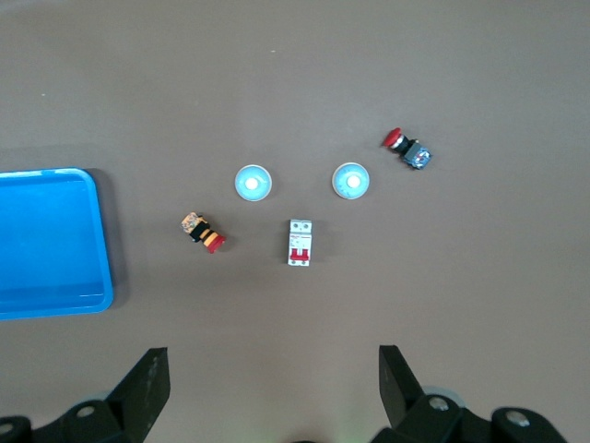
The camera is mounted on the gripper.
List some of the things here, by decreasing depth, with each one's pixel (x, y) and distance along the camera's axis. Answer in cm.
1. blue plastic tray: [53, 261]; 66.0 cm
2. orange black toy figure: [194, 225]; 61.9 cm
3. blue round disc: [253, 182]; 59.6 cm
4. blue round disc: [350, 180]; 59.6 cm
5. white circuit breaker: [300, 247]; 59.1 cm

